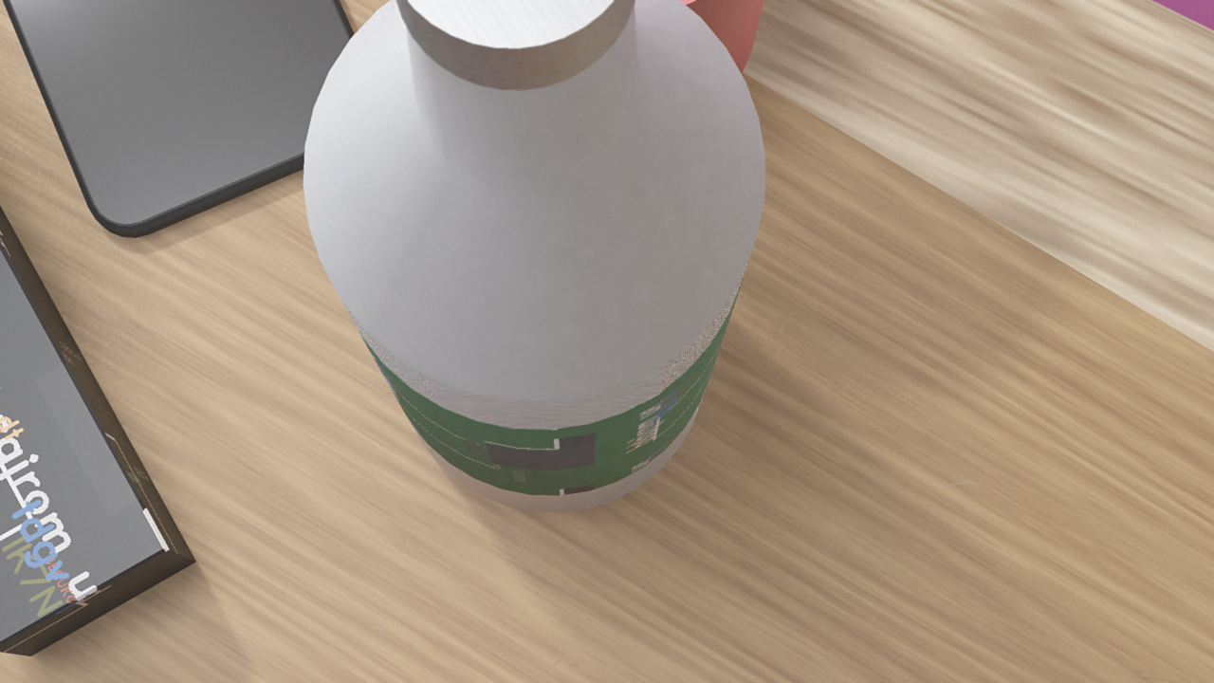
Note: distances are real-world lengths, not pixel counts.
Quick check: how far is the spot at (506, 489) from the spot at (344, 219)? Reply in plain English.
The actual distance between the spot at (506, 489) and the spot at (344, 219) is close to 6.4 inches.

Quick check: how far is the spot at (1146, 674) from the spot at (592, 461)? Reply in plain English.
The actual distance between the spot at (1146, 674) and the spot at (592, 461) is close to 6.6 inches.

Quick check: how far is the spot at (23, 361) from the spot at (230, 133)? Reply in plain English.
The actual distance between the spot at (23, 361) and the spot at (230, 133) is close to 3.1 inches.

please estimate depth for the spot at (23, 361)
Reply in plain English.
The estimated depth of the spot at (23, 361) from the camera is 20.2 inches.

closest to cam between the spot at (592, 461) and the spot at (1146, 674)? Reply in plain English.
Looking at the spot at (592, 461) and the spot at (1146, 674), the camera sits closer to the spot at (592, 461).

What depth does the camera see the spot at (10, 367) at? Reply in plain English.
In camera coordinates, the spot at (10, 367) has a depth of 20.2 inches.

